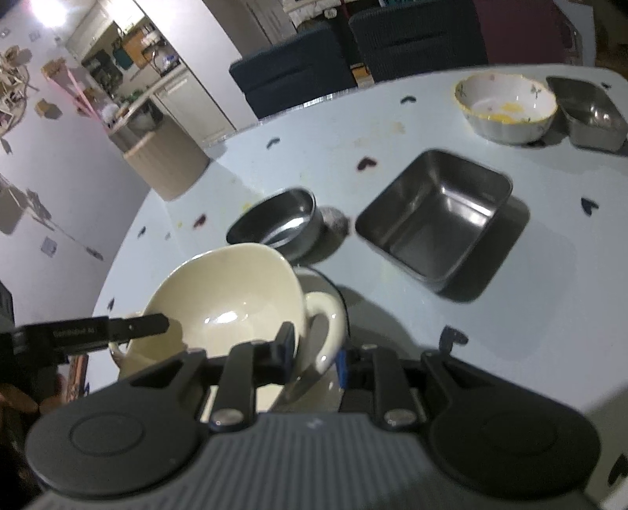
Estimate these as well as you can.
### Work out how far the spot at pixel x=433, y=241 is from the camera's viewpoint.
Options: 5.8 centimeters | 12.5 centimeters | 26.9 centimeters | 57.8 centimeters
26.9 centimeters

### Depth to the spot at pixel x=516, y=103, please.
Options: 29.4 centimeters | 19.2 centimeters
29.4 centimeters

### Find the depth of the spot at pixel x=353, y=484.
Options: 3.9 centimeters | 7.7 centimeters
3.9 centimeters

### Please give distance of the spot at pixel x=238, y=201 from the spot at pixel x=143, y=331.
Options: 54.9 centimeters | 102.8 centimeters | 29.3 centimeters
29.3 centimeters

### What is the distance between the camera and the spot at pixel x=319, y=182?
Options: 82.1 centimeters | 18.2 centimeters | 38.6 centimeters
38.6 centimeters

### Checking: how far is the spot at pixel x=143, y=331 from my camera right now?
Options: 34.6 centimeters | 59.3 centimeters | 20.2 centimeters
20.2 centimeters

